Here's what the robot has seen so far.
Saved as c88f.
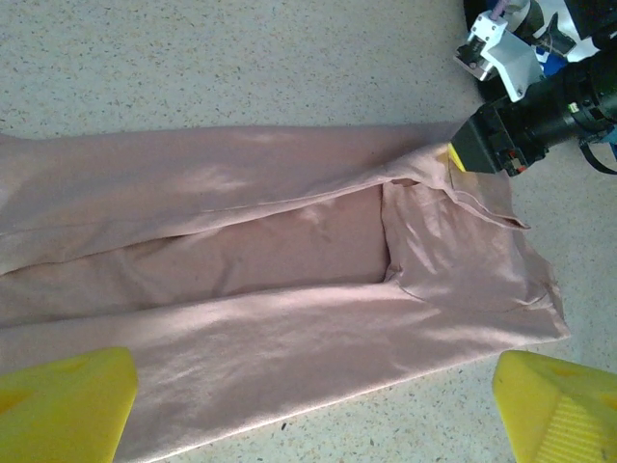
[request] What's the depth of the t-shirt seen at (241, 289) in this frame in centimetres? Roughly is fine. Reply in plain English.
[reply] It's roughly 31 cm from the lens.
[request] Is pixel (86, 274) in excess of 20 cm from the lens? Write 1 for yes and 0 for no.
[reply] 1
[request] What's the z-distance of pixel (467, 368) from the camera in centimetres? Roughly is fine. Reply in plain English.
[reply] Depth: 39 cm.
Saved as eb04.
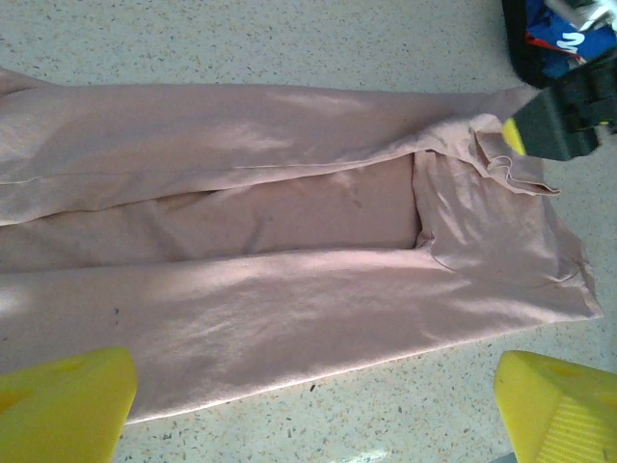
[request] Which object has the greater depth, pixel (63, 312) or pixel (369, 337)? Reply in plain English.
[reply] Pixel (369, 337).
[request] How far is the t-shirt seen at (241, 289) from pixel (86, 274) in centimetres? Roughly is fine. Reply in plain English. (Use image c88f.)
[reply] The distance is about 12 cm.
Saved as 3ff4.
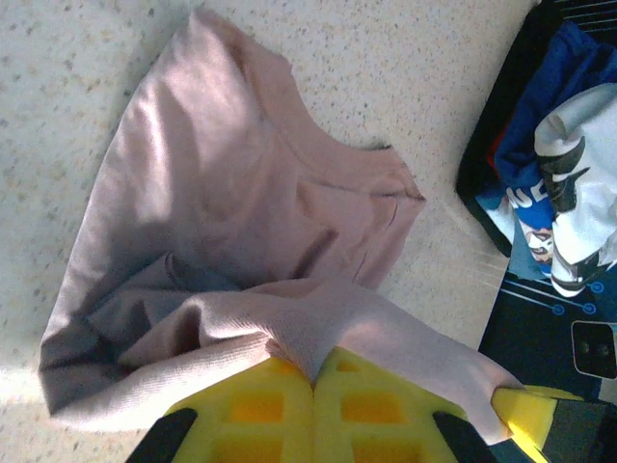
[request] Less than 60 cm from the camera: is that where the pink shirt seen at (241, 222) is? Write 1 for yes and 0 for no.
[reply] 1
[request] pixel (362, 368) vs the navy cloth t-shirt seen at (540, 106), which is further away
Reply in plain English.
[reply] The navy cloth t-shirt seen at (540, 106), it's more distant.
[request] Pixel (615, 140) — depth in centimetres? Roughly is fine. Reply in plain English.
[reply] Estimated at 36 cm.
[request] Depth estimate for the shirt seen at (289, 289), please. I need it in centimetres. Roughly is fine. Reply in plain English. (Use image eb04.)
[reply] The camera is 30 cm from the shirt seen at (289, 289).
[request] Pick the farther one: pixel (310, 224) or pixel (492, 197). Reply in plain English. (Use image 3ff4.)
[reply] Pixel (492, 197) is more distant.
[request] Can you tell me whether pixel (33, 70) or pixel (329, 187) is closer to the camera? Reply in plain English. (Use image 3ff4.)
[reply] Going with pixel (33, 70).
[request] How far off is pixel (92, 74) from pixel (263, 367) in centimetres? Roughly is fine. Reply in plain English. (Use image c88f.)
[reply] Close to 28 cm.
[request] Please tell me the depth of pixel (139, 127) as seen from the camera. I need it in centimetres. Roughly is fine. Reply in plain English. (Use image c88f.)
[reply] Roughly 32 cm from the viewpoint.
